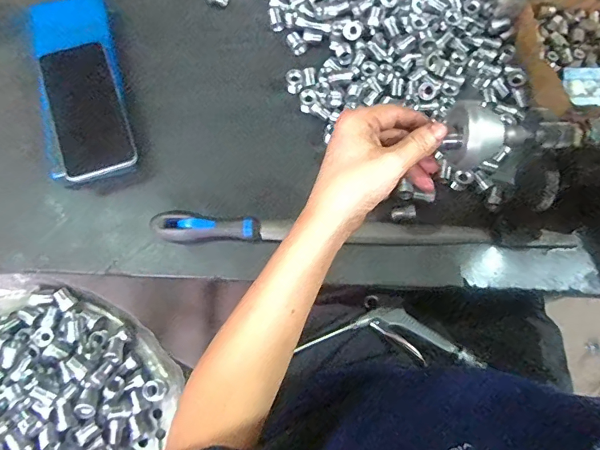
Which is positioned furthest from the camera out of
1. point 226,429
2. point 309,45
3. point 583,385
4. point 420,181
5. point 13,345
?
point 583,385

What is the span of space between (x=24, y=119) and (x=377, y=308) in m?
0.500

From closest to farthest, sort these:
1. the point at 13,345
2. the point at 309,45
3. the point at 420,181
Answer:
the point at 420,181
the point at 13,345
the point at 309,45

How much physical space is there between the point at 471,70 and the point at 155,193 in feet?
1.346

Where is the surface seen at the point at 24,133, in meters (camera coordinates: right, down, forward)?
(-0.327, -0.109, 0.515)

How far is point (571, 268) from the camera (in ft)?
1.613

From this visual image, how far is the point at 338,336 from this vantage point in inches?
22.72

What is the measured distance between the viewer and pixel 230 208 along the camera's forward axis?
49.4cm

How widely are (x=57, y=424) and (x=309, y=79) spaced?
18.34 inches

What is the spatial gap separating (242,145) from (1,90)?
0.301m

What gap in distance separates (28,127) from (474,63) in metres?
0.548

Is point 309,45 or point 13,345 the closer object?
point 13,345

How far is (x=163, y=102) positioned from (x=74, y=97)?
3.88 inches

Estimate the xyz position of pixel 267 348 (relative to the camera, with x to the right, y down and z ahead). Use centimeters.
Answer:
(-2.4, 8.9, 32.1)

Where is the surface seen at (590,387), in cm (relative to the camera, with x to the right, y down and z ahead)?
(64.9, 36.4, 101.9)

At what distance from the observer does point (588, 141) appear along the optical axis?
0.349 metres

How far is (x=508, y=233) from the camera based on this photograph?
0.493 metres

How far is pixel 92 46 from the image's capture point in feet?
1.683

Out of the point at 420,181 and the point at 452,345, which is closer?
the point at 420,181

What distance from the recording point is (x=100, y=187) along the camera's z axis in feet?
1.624

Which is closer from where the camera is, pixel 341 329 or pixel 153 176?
pixel 153 176

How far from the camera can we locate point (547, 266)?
493 millimetres

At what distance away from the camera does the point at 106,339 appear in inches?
18.88
